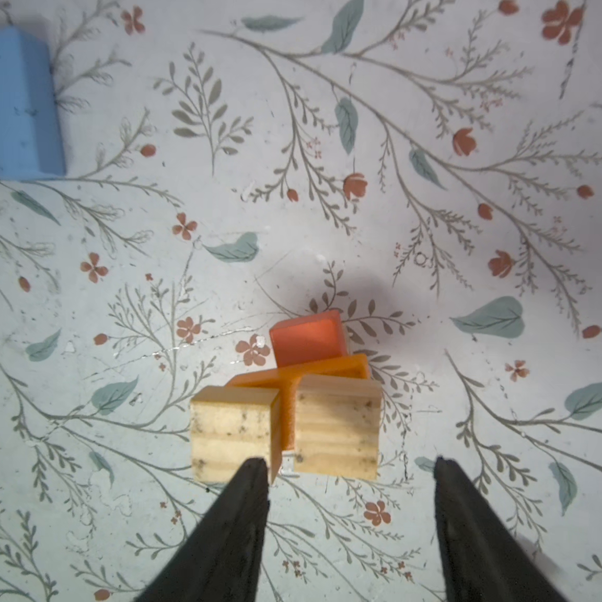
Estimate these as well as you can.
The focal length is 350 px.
(1) State the distance between the gripper fingertips and the red-orange block at [308, 336].
1: 63 millimetres 2: 114 millimetres 3: 34 millimetres 4: 207 millimetres
Solution: 1
(2) If I wanted my jaws lined up with the orange block at [282, 409], how far would I slide sideways?
1: 25 millimetres to the right 2: 25 millimetres to the left
Solution: 2
(3) Tell me the along-axis distance from the gripper's tips to the orange block at [282, 409].
1: 370 millimetres 2: 80 millimetres 3: 172 millimetres 4: 37 millimetres
Solution: 4
